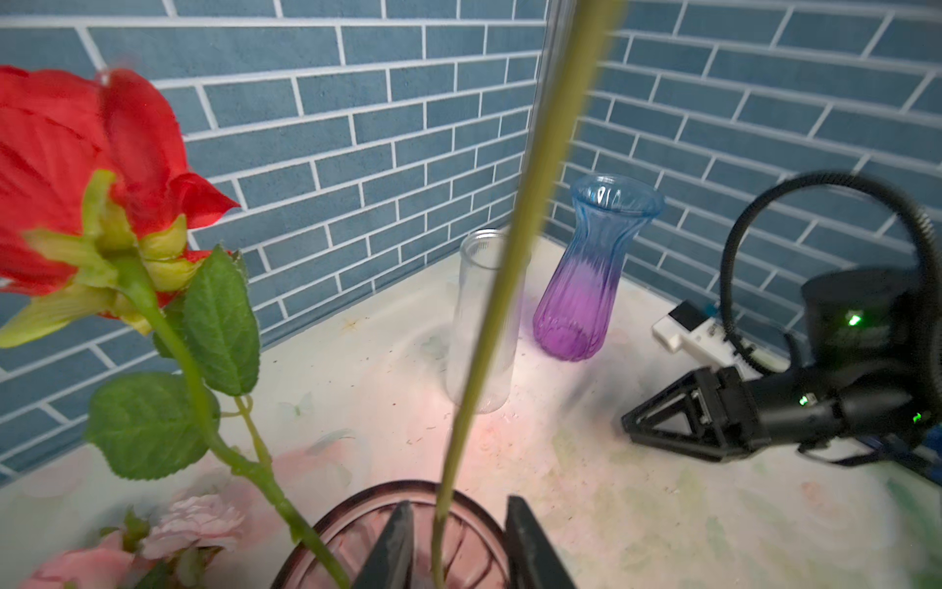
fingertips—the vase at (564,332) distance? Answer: About 393 mm from the vase at (564,332).
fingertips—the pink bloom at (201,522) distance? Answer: About 301 mm from the pink bloom at (201,522).
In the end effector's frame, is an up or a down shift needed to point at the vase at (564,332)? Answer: Go down.
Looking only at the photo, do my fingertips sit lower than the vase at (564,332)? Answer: Yes.
